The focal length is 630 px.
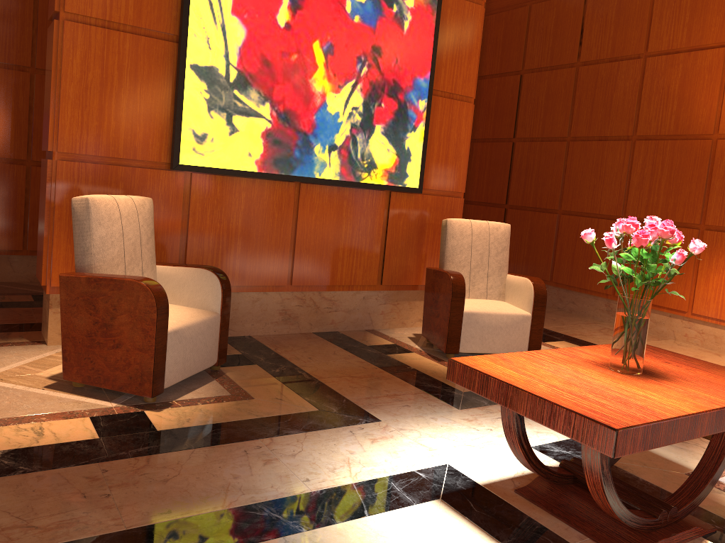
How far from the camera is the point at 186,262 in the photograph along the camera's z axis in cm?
416

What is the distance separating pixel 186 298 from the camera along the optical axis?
361 centimetres

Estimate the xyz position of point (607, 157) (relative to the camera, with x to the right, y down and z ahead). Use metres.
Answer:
(2.51, -1.17, 6.40)

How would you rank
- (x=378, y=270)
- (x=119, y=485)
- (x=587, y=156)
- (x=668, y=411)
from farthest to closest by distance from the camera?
(x=587, y=156)
(x=378, y=270)
(x=119, y=485)
(x=668, y=411)

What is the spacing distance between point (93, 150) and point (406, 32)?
242cm

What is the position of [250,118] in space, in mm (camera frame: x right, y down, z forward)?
(-751, -1022, 4163)

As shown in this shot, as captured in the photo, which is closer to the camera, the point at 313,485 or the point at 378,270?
the point at 313,485

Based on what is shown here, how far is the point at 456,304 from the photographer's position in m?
4.34

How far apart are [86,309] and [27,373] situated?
0.60 meters

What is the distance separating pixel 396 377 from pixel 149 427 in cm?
158

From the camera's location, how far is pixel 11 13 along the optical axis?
5228 millimetres

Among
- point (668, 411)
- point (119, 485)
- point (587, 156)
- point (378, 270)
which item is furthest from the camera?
point (587, 156)

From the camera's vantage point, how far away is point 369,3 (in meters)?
4.50

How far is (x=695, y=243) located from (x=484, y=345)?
90.5 inches

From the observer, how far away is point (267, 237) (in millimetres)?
4443

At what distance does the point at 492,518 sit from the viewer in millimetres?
2291

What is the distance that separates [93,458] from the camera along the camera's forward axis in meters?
2.45

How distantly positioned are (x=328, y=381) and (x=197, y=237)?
1.34 metres

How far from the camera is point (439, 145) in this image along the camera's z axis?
512cm

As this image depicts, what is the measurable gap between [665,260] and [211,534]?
1.82 m

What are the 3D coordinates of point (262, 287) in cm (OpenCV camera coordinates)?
(-71, 11, 451)

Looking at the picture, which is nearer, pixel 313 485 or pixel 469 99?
pixel 313 485

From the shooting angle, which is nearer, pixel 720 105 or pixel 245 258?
pixel 245 258
